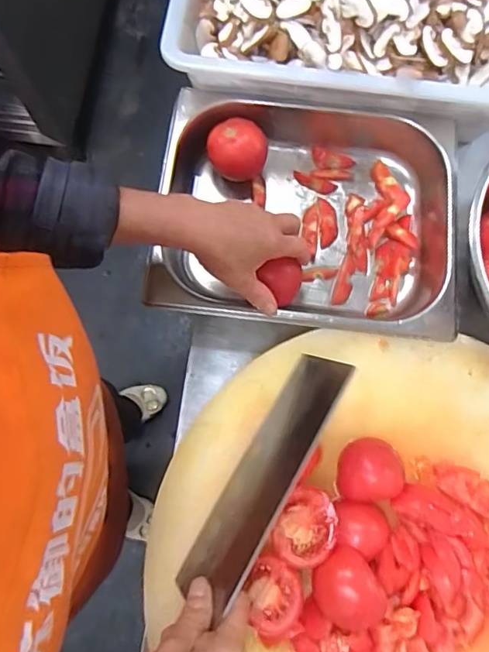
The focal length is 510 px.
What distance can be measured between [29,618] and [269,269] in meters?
0.36

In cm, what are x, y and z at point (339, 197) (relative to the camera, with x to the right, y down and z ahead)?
(11.7, -15.7, 61.7)

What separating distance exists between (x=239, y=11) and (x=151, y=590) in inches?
22.81

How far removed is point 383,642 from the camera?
1.442 ft

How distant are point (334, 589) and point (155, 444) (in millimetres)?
891

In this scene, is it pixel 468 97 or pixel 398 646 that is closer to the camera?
pixel 398 646

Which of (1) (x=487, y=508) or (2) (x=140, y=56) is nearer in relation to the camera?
(1) (x=487, y=508)

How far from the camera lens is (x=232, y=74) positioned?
0.53 meters

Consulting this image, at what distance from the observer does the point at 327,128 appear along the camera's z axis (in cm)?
62.8

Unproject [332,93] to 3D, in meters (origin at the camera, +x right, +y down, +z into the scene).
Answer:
(0.102, -0.270, 0.572)

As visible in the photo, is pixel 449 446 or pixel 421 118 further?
pixel 421 118

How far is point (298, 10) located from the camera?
1.702 feet

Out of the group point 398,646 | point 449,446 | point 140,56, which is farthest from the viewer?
point 140,56

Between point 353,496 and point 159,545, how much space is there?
0.18 metres

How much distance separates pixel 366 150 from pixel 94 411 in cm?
47.3

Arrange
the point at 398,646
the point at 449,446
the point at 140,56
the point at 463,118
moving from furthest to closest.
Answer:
1. the point at 140,56
2. the point at 463,118
3. the point at 449,446
4. the point at 398,646

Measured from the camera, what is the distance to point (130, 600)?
1222mm

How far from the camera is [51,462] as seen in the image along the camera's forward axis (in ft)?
0.85

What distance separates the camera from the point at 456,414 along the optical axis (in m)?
0.51

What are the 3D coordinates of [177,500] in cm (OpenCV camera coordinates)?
(-6.2, 16.0, 48.8)

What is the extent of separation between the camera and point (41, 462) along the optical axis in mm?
250

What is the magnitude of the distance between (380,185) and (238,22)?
0.25 m

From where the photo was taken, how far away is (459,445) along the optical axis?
1.661ft
